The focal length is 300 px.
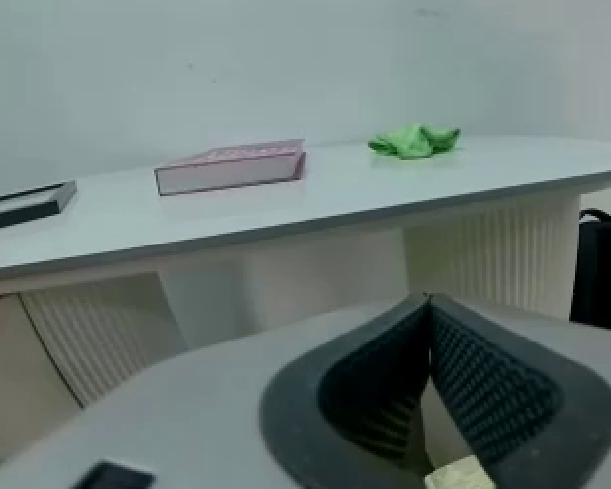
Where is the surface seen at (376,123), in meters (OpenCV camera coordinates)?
(0.150, -0.270, 0.627)

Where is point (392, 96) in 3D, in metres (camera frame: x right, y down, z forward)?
(0.182, -0.332, 0.599)

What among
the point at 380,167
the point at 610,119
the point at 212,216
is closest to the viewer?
the point at 212,216

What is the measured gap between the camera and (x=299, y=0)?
53.6 cm

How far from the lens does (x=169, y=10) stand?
1.878ft

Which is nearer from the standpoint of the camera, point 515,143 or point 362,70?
point 515,143

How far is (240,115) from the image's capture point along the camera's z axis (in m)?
0.651

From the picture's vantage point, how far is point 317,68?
1.945 feet

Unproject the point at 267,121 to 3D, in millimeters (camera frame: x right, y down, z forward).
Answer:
(-95, -263, 651)

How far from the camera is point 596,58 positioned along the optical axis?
472mm

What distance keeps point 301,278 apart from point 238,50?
0.553m

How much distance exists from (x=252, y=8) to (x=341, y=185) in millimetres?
549

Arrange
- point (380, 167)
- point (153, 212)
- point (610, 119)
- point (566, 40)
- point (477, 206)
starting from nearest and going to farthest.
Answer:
point (477, 206), point (153, 212), point (380, 167), point (566, 40), point (610, 119)

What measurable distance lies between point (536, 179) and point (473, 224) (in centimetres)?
10.9

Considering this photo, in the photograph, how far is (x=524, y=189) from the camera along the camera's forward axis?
189mm

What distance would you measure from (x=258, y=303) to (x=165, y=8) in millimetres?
737

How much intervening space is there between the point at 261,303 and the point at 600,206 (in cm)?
108.8

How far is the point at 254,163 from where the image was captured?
32.7cm

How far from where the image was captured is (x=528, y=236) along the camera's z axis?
28.2 cm

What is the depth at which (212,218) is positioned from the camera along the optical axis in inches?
9.64

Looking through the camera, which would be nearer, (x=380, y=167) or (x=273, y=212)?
(x=273, y=212)

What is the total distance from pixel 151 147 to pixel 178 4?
0.329m

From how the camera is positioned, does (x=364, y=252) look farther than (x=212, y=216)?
Yes
